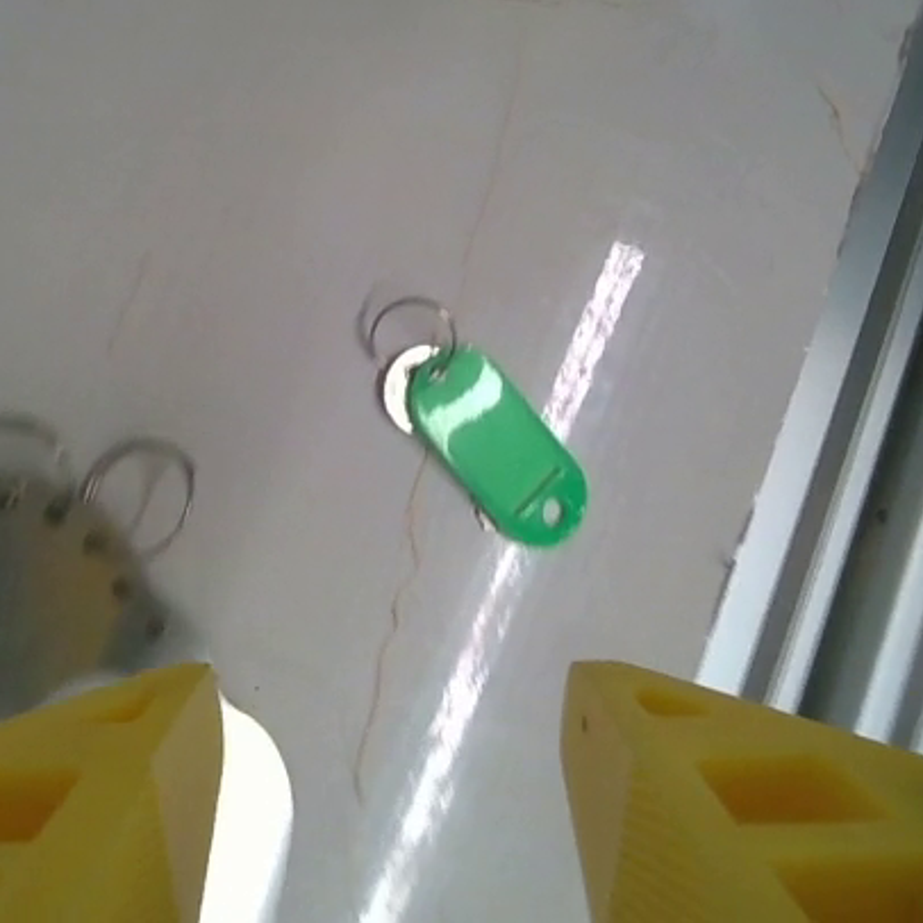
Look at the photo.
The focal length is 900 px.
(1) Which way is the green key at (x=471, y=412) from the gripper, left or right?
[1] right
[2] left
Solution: [1]
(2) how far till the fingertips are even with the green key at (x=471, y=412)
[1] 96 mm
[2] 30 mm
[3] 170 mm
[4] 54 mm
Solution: [1]
